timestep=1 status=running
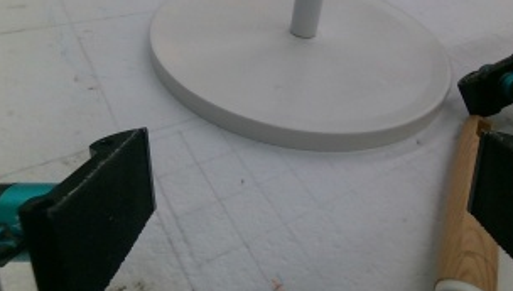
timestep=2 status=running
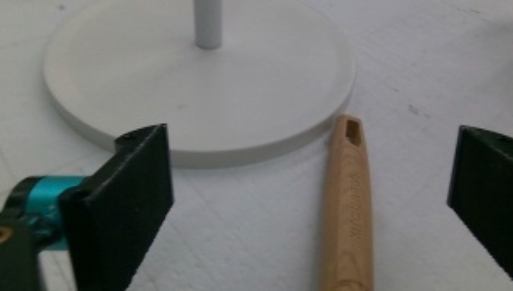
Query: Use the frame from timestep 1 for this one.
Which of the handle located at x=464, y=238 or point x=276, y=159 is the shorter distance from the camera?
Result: It looks like the handle located at x=464, y=238 is nearer.
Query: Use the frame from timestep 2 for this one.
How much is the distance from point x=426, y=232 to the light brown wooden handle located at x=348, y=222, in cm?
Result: Somewhere around 5 cm.
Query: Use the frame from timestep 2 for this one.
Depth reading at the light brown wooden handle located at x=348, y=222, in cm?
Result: 16 cm, roughly.
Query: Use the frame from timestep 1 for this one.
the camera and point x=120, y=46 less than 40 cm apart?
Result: yes
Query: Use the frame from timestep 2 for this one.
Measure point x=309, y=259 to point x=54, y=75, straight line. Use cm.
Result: 18 cm
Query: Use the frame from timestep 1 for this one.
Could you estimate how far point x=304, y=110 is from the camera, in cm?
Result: Point x=304, y=110 sits about 20 cm away.
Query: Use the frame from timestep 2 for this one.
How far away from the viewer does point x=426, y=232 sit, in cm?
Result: Close to 18 cm.
